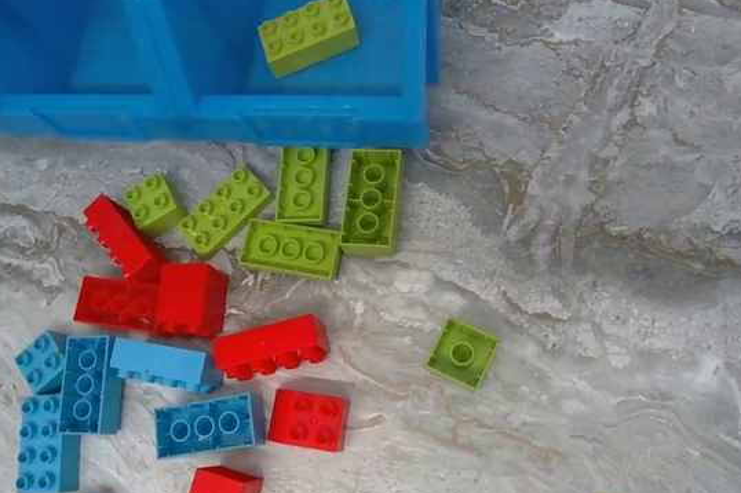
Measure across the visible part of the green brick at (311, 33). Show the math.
Physical span ≈ 6.5 cm
Endpoints: (264, 53), (353, 16)
Span in pixels = √((353 - 264)² + (53 - 16)²) = 96 px
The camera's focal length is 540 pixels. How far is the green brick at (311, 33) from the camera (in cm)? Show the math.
Distance = focal length · physical span / span in pixels = 540 · 6.5 / 96 = 36.6 cm
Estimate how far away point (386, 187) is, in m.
0.338
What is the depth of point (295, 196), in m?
0.353
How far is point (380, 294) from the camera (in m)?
0.339
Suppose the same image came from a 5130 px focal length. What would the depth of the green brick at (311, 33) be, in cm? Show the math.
Distance = focal length · physical span / span in pixels = 5130 · 6.5 / 96 = 347.3 cm
